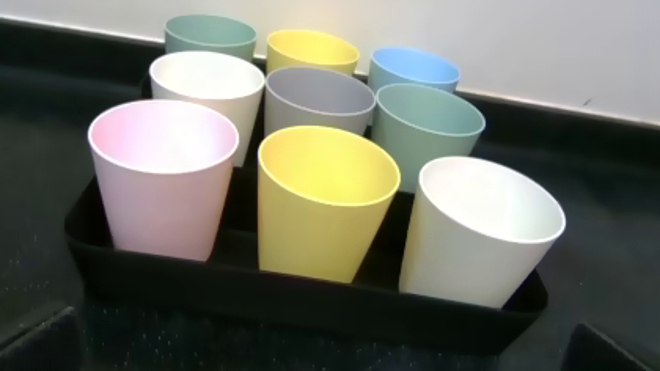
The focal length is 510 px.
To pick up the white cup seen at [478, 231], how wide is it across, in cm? 7.0cm
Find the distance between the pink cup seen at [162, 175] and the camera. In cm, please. 24.9cm
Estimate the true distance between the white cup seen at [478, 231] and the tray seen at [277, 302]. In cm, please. 11.3cm
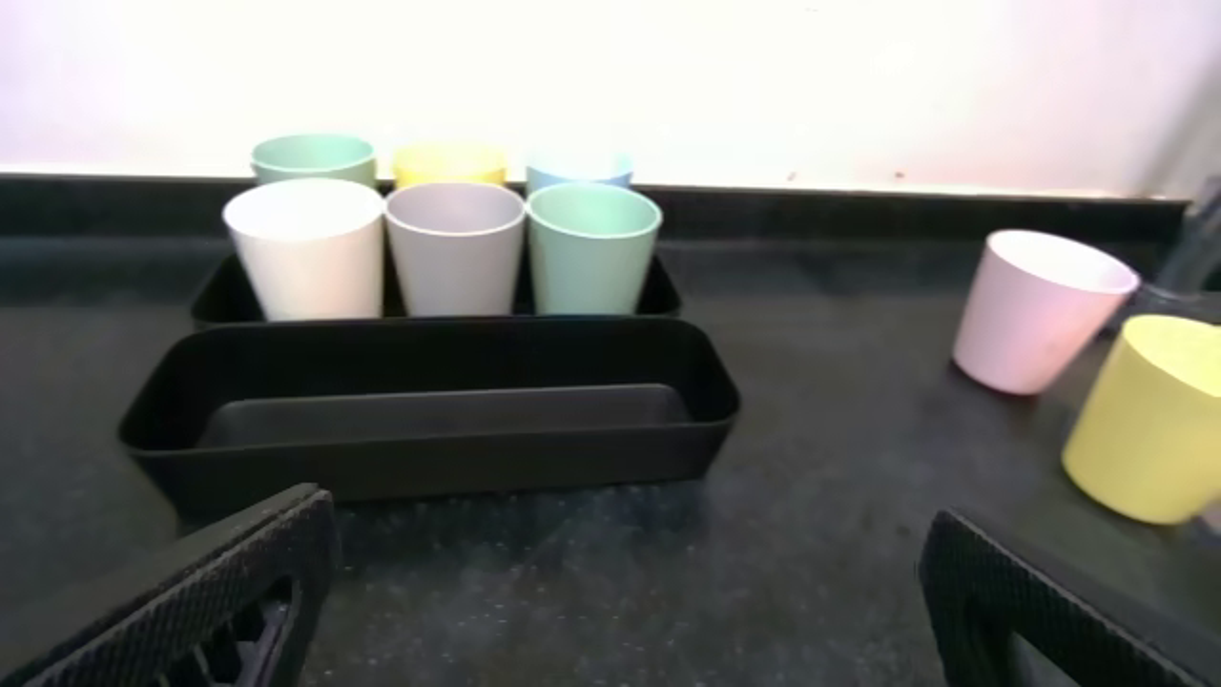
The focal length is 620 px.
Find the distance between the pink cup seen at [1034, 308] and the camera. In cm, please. 37.2cm
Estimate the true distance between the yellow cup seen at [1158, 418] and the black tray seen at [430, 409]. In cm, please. 36.3cm
